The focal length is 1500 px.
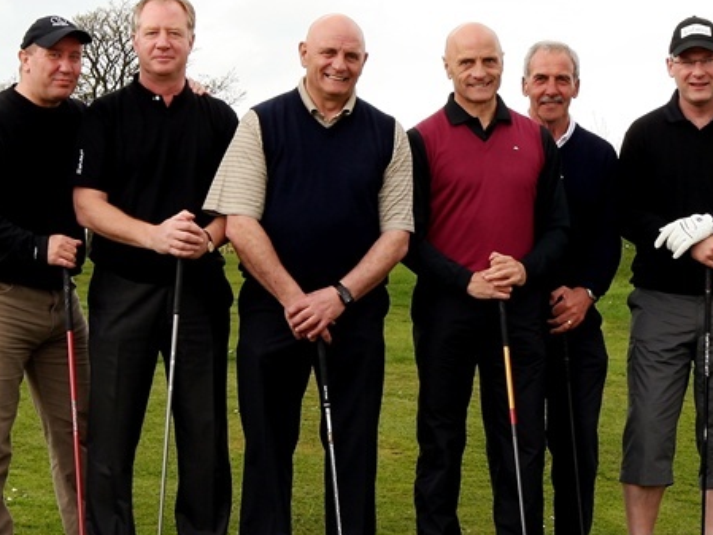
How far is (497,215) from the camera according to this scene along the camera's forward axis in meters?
6.32

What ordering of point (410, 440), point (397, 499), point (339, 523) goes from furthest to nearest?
point (410, 440)
point (397, 499)
point (339, 523)

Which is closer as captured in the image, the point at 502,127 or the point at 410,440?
the point at 502,127

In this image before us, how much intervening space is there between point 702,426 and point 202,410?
2.16 metres

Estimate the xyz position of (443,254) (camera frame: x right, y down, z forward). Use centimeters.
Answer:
(37, -5, 629)

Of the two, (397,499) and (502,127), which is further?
(397,499)

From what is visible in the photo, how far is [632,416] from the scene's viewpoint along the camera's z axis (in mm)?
6691

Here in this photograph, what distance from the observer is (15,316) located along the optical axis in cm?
642

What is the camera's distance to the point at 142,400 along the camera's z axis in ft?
21.1

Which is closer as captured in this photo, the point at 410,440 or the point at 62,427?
the point at 62,427

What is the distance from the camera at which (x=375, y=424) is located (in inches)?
249

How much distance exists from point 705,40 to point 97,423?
3.09 meters

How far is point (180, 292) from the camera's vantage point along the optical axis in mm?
6158

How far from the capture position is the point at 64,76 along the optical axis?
6.37 m

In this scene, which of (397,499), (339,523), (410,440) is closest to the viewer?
(339,523)

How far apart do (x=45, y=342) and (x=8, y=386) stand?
26 centimetres

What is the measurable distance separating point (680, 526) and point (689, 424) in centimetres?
301

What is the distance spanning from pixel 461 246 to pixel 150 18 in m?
1.60

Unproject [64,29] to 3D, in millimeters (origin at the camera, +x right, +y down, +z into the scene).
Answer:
(-1205, -983, 6304)

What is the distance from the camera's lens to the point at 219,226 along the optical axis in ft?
20.3

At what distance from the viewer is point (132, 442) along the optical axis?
21.1 feet

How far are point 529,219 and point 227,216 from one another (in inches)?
51.1

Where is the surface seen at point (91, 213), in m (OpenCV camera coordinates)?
(-1.08, -0.22, 6.20)
